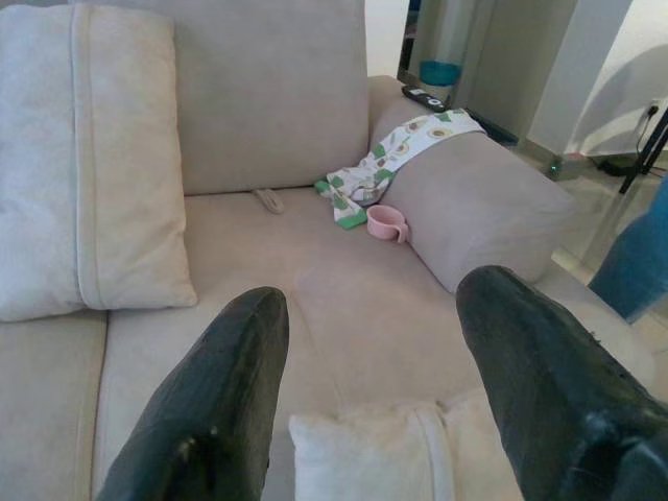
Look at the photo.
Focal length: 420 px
<question>how far away is point (255, 47) from the camera in this shot
Use cm.</question>
<answer>roughly 88.1 cm</answer>
<question>How much distance separates the camera from point (173, 337), in cm?</question>
<answer>roughly 63.0 cm</answer>
<question>Of point (37, 418) and point (357, 258), which lies nearer to the camera?</question>
<answer>point (37, 418)</answer>
<question>Tell me if point (233, 122) is nearer to the camera than 58 cm.</question>
<answer>no</answer>
<question>For the log: distance between point (173, 337) and point (95, 297), in cm?</question>
<answer>roughly 12.4 cm</answer>
